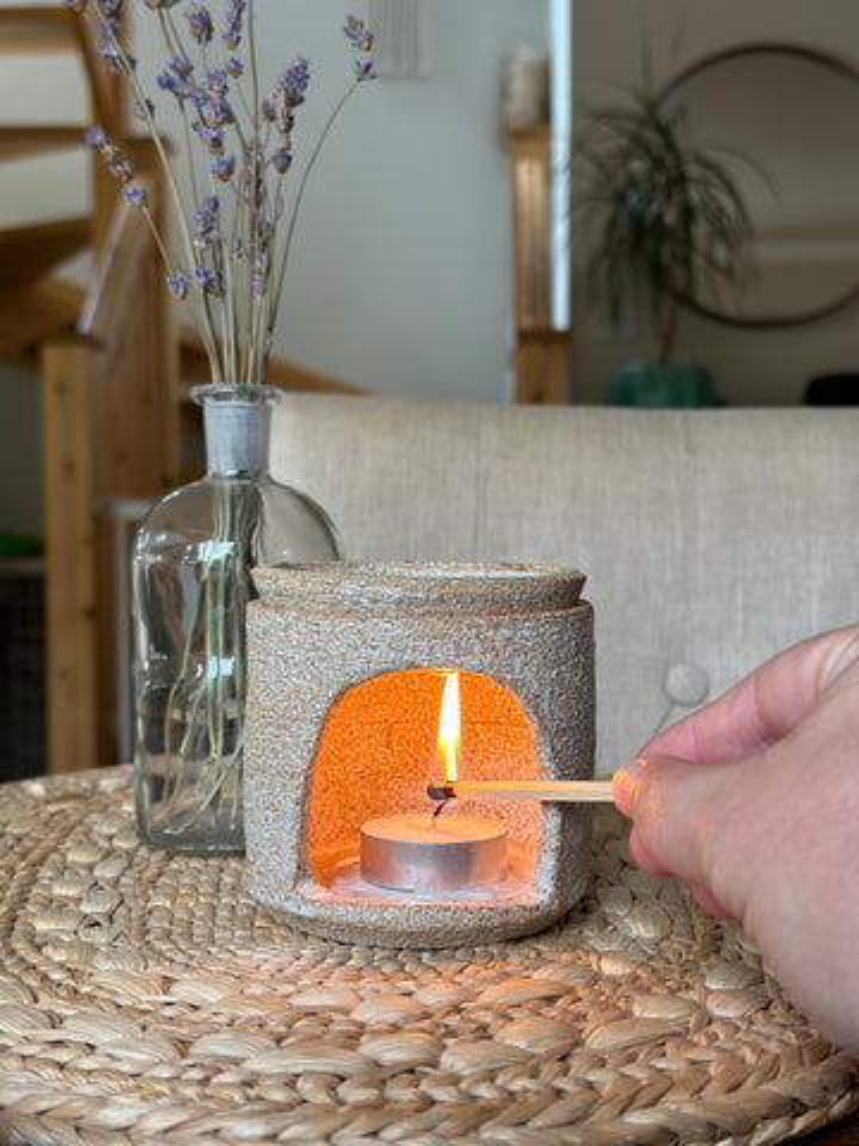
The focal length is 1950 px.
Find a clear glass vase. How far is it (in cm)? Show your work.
Pixel: (208, 624)
Endpoints: (170, 848), (246, 390)
Apparent span = sqrt((246 - 170)^2 + (848 - 390)^2) = 464 px
Actual span: about 13.3 cm
Depth = focal length * actual span / apparent span = 1950 * 13.3 / 464 = 55.9 cm
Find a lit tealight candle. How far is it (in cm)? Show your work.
Pixel: (437, 834)
Endpoints: (418, 891), (456, 674)
Apparent span = sqrt((456 - 418)^2 + (891 - 674)^2) = 220 px
Actual span: about 5.7 cm
Depth = focal length * actual span / apparent span = 1950 * 5.7 / 220 = 50.5 cm
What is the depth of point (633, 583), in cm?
72.1
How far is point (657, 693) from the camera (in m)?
0.72
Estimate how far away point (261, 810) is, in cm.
50.0
